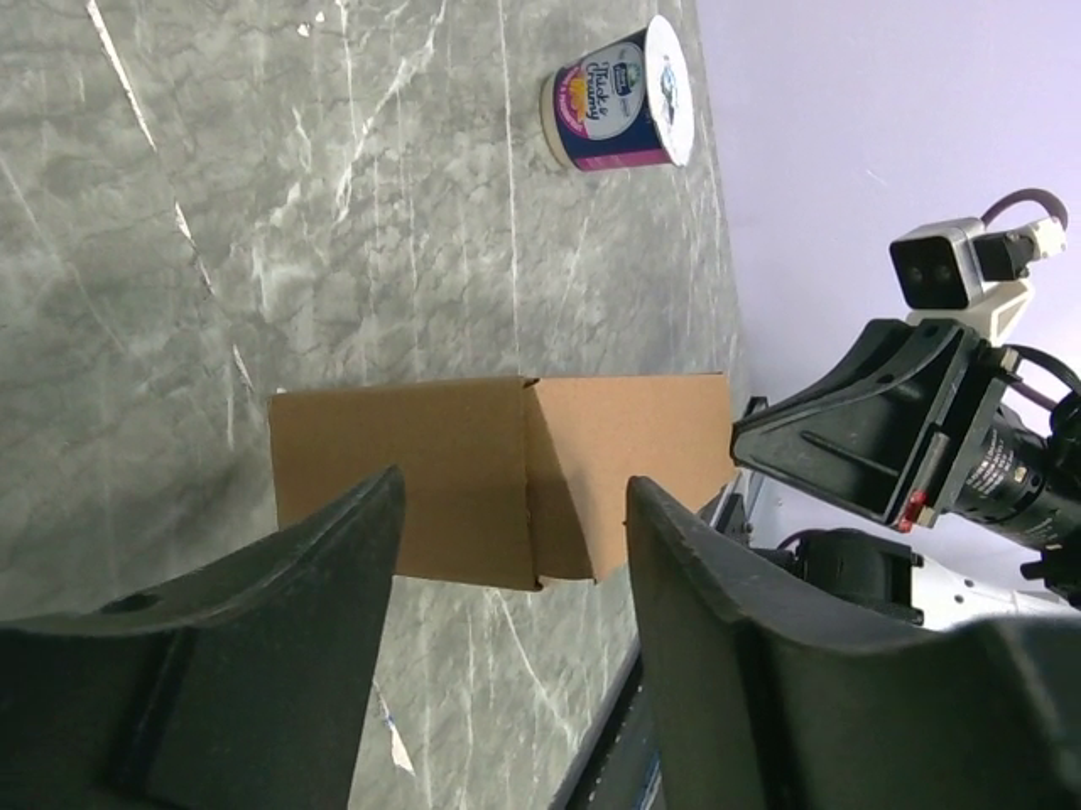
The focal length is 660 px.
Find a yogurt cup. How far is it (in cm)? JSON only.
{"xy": [617, 108], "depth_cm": 32.4}
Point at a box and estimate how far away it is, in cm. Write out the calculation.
Position in the image: (516, 464)
Opposite edges: (500, 378), (503, 586)
Apparent size = sqrt((503 - 500)**2 + (586 - 378)**2) = 208 px
True size ~ 5.1 cm
Distance = focal length * true size / apparent size = 660 * 5.1 / 208 = 16.2 cm
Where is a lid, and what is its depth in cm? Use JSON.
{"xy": [666, 66], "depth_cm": 33.4}
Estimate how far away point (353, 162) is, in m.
0.234
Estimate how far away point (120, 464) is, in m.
0.162
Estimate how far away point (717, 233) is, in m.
0.654
